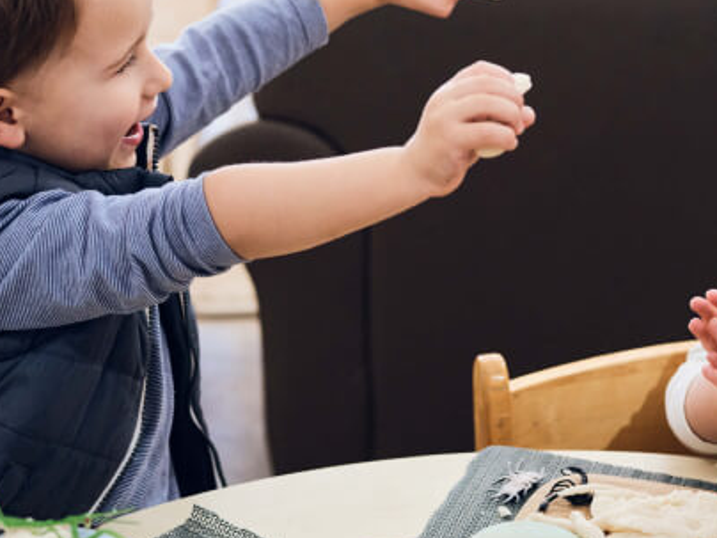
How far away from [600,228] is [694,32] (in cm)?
30

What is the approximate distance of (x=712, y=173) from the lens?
2070 mm

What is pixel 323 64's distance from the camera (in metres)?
2.03

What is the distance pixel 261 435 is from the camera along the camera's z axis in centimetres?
268

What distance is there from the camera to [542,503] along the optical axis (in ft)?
4.02

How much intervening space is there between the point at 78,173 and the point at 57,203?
96mm

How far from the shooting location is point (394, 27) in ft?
6.55

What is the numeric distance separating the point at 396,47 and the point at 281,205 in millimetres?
951

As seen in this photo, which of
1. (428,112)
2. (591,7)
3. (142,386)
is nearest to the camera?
(428,112)

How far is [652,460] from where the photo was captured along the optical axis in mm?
1297

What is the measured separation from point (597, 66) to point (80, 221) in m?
1.04

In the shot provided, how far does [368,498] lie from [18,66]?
43cm

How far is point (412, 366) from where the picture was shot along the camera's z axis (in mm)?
2216

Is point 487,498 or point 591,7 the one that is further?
point 591,7

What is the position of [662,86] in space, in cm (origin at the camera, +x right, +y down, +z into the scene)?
(39, -24, 202)

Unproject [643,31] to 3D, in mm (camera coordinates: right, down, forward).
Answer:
(364, -304, 1992)

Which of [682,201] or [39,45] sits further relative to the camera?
[682,201]

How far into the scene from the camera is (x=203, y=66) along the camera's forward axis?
4.82 feet

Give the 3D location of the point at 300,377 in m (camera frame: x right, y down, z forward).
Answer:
(-0.08, 0.15, 2.23)

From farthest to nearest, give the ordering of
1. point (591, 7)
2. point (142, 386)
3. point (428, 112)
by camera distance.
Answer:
point (591, 7), point (142, 386), point (428, 112)

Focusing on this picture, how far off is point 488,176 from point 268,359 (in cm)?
42

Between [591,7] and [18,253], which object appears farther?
[591,7]

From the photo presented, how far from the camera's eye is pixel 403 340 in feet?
7.20
